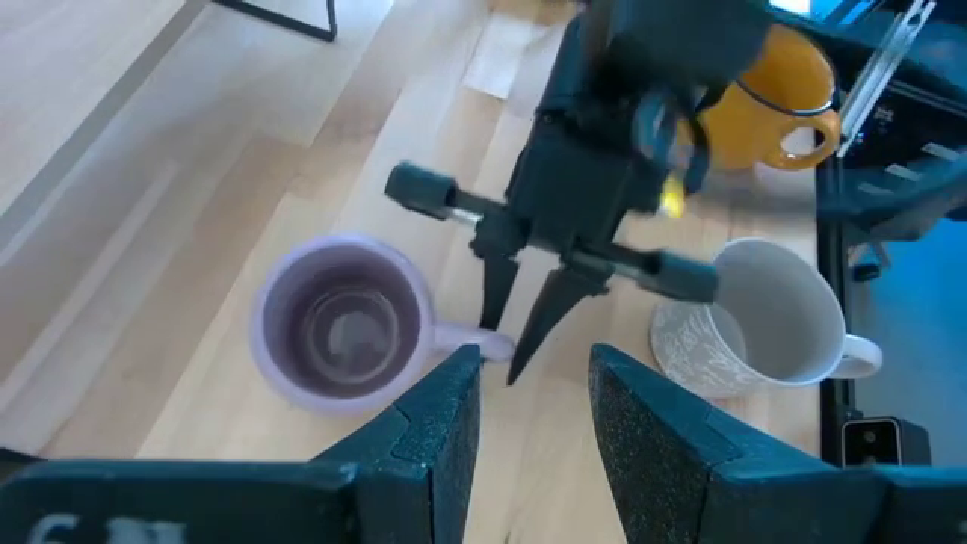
To move the yellow mug at pixel (753, 121) onto the spot where the pale mug at pixel (750, 325) is, which way and how far in camera left/right, up/down and forward/back? Answer in inches. -> Left 1 inch, then down 7 inches, then back 1 inch.
Camera directions only: what left/right, up/down and forward/back move takes the lilac mug at pixel (348, 334) to the yellow mug at pixel (753, 121)? Answer in inches. -> Right 13 inches, then up 7 inches, then forward 4 inches.
